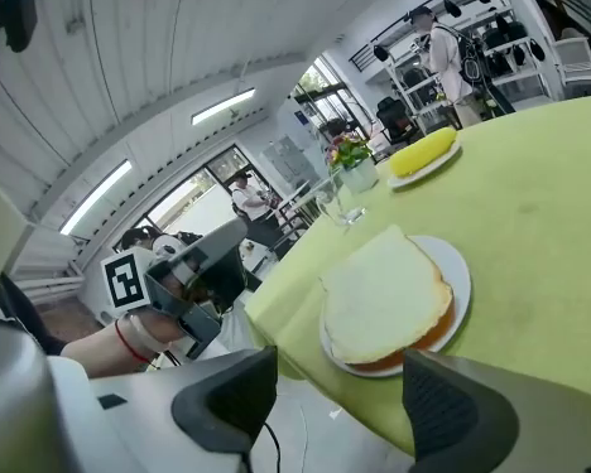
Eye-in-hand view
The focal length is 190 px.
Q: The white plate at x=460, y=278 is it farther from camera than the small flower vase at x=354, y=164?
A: nope
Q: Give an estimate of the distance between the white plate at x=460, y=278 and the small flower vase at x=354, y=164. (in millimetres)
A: Around 384mm.
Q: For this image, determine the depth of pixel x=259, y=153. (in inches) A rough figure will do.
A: Depth: 182in.
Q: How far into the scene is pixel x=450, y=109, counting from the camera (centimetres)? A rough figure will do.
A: 140cm.
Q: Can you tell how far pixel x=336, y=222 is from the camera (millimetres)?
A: 371mm or so.
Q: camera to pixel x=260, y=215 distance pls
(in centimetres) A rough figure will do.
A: Maybe 332cm.
